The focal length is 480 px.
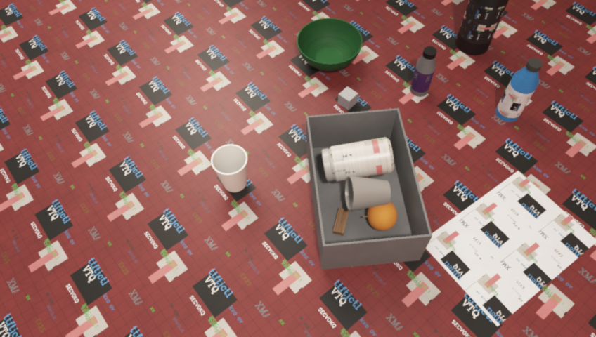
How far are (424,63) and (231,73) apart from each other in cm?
49.1

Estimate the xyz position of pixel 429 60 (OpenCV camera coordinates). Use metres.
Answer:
(0.303, -0.251, 1.098)

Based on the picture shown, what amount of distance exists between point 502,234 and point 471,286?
0.14m

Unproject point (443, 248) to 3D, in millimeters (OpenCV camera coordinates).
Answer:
(298, 165, 977)

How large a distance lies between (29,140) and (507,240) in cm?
111.5

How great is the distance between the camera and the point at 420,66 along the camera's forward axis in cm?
111.7

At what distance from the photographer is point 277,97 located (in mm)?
1203

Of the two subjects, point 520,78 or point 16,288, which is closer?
point 16,288

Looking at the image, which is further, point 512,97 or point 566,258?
point 512,97

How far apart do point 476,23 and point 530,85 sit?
0.780ft

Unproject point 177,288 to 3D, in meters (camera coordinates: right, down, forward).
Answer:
(-0.239, 0.239, 0.944)

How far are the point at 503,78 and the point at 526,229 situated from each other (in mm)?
424

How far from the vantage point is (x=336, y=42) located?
1.29 m

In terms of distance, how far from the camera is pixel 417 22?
1339 millimetres

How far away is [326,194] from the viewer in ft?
3.44

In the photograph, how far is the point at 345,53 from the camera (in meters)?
1.27

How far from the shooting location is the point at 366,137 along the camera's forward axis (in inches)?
43.17

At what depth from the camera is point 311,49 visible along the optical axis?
1.27 m

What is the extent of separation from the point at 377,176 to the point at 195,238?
419mm

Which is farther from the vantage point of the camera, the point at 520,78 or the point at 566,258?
the point at 520,78

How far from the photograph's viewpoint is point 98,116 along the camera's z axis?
1.18 meters
